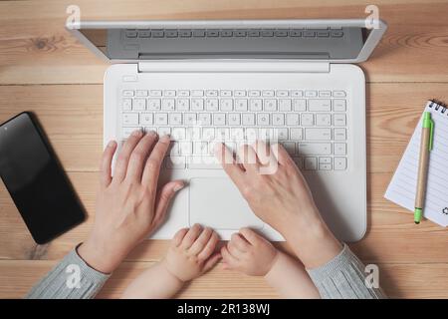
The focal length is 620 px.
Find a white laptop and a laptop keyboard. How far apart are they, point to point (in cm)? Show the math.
White laptop: at (244, 107), depth ≈ 77.1 cm
Laptop keyboard: at (242, 123), depth ≈ 77.0 cm
Gap in the image plane ≈ 2.0 cm
Depth gap = 77.1 - 77.0 = 0.1 cm
Straight-line distance = √(gap in the image plane² + depth gap²) = √(2.0² + 0.1²) = 2.0 cm
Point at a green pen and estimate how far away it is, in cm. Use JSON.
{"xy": [423, 163], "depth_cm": 76.3}
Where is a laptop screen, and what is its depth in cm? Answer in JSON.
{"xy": [230, 43], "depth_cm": 75.1}
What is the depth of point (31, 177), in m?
0.780
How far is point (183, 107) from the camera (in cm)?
77.2
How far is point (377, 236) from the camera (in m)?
0.770
